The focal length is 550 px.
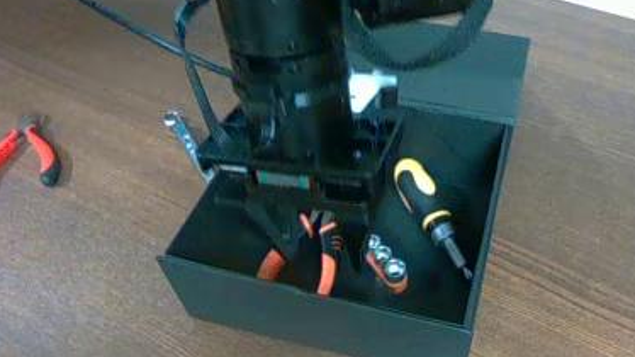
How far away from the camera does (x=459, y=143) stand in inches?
17.41

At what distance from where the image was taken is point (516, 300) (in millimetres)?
396

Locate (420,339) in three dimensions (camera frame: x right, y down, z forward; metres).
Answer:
(0.063, 0.098, 0.328)

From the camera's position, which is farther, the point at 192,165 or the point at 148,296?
the point at 192,165

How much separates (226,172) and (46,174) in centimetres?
26.9

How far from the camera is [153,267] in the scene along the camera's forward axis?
17.94 inches

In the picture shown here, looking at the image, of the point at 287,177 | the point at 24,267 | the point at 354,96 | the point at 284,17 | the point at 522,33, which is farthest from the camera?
the point at 522,33

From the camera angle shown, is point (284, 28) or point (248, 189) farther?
point (248, 189)

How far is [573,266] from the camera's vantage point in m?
0.41

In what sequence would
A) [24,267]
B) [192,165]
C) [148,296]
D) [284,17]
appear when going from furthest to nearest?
[192,165]
[24,267]
[148,296]
[284,17]

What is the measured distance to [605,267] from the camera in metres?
0.41

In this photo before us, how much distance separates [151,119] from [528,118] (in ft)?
1.23

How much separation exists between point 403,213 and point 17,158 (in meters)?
0.37

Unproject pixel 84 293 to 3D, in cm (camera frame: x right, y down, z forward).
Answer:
(-17.6, 8.8, 44.7)

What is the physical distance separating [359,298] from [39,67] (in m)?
0.47

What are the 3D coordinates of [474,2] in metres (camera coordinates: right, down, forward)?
(0.075, -0.084, 0.257)

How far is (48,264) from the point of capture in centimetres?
47.0

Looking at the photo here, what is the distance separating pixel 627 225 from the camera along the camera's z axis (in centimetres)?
43.0

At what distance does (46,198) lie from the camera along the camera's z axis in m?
0.52

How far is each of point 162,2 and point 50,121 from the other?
8.95 inches

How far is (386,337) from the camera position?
1.118 ft

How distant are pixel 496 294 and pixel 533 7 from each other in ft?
1.38

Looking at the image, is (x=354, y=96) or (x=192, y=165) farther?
(x=192, y=165)
